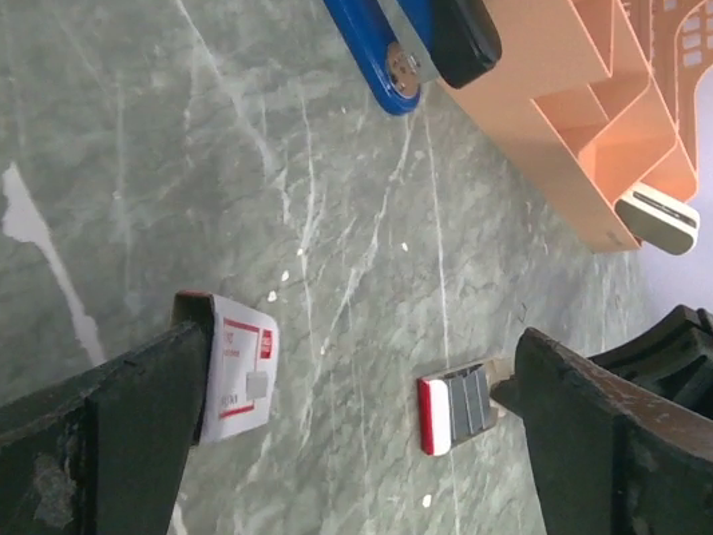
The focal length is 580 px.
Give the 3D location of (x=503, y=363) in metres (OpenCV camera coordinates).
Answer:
(0.095, 0.062, 0.368)

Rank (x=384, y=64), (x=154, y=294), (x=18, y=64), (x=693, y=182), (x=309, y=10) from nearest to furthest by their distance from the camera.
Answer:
1. (x=18, y=64)
2. (x=154, y=294)
3. (x=309, y=10)
4. (x=384, y=64)
5. (x=693, y=182)

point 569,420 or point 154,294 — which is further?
point 154,294

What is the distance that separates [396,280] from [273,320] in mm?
83

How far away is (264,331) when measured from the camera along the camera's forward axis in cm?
20.7

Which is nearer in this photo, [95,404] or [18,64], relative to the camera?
[95,404]

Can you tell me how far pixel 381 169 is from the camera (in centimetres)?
28.7

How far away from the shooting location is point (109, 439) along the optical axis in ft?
0.32

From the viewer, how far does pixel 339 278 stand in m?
0.26

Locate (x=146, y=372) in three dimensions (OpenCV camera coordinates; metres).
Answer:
(-0.040, 0.020, 0.113)

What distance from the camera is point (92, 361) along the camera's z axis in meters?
0.17

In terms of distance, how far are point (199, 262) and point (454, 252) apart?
0.17 meters

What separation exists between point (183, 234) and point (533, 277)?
28.9 cm

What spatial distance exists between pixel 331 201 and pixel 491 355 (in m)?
0.16

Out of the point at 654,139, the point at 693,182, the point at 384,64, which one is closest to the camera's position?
the point at 384,64

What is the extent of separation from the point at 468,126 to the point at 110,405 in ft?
1.00

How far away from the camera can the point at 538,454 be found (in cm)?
12.4

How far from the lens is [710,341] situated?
11.25 inches

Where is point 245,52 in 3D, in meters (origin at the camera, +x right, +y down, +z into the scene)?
(-0.043, -0.084, 0.226)

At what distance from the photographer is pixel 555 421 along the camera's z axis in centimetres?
11.2

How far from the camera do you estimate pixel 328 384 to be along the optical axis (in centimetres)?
24.7

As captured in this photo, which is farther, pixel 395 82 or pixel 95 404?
pixel 395 82

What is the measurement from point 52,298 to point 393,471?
0.18 meters
